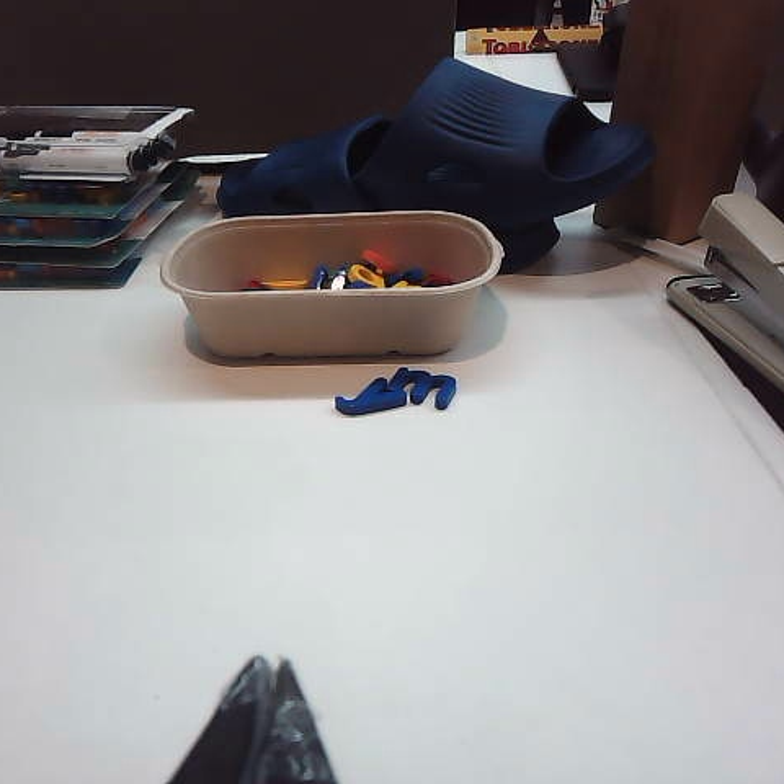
The approach depth from the fingertips to the stapler @ column 766, row 301 is about 0.294 m.
Seen from the wrist camera, the stapler @ column 766, row 301 is offset from the fingertips by 0.223 m to the right.
